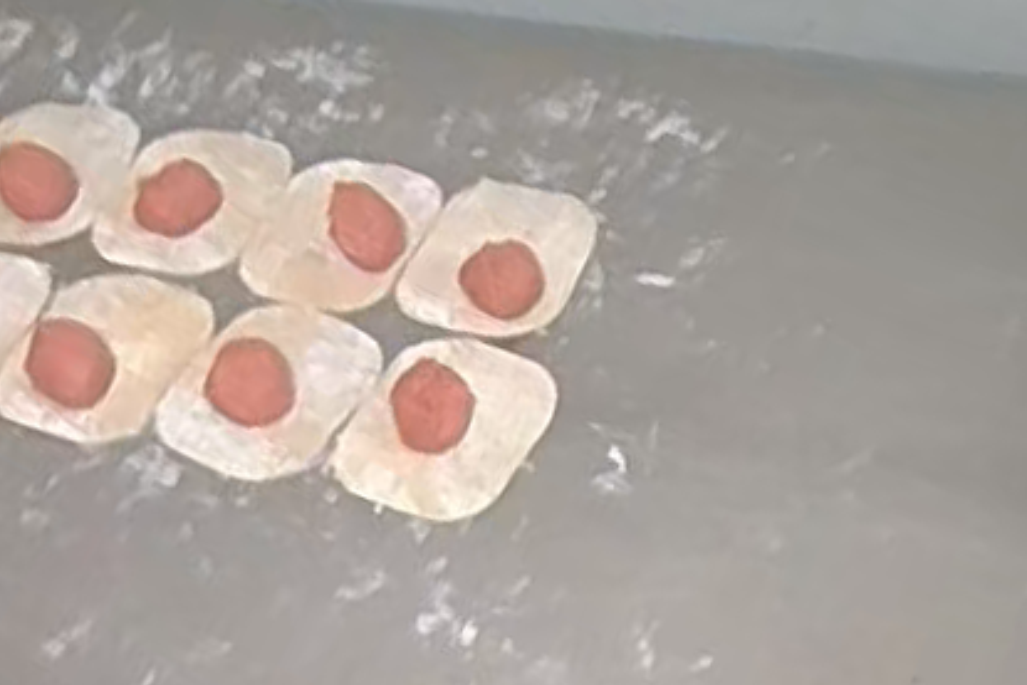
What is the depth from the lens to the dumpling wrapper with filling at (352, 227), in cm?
67.4
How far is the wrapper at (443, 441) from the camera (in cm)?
61.3
